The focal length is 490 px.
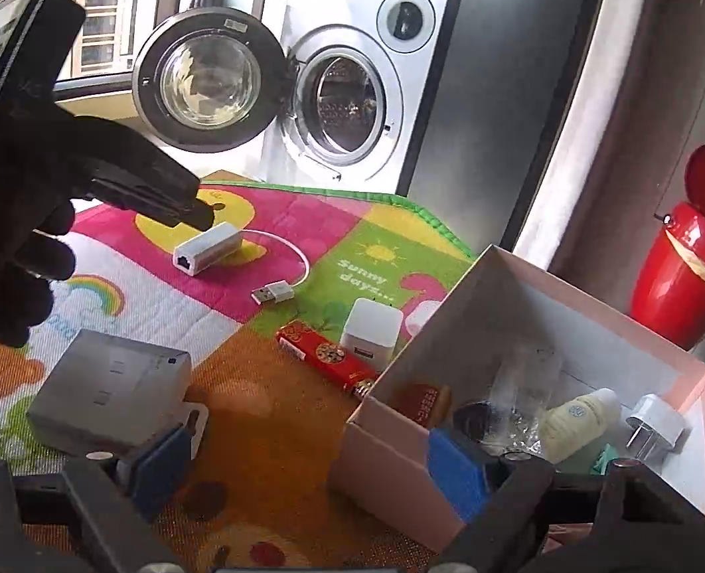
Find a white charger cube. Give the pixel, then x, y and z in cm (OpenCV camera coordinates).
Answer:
(371, 330), at (1.2, 2.8, 31.3)

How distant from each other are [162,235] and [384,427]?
267 millimetres

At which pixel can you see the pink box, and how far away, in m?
(534, 291), 0.341 m

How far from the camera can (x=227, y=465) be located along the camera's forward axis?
9.08 inches

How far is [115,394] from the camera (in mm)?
217

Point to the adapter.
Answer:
[208, 247]

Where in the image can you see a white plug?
(656, 423)

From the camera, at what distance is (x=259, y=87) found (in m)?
1.493

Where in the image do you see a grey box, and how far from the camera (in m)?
(112,390), 0.219 m

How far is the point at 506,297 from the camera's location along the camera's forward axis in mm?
352

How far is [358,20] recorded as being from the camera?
1281 millimetres

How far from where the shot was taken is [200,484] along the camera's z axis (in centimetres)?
21.8

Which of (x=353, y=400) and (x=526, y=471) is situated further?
(x=353, y=400)

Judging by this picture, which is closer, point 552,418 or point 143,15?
point 552,418

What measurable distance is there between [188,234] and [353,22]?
1.169 metres

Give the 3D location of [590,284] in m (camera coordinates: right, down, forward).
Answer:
(0.699, -0.013, 1.335)

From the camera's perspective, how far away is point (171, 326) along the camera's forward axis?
0.302m

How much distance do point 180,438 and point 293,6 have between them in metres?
1.605

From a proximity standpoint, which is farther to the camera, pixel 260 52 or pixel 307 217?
pixel 260 52

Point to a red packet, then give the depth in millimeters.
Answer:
[328,357], 299 millimeters

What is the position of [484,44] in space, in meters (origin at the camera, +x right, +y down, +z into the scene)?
(0.334, -0.596, 1.092)

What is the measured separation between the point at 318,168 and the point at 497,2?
2.545 feet

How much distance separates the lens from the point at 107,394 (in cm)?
21.7
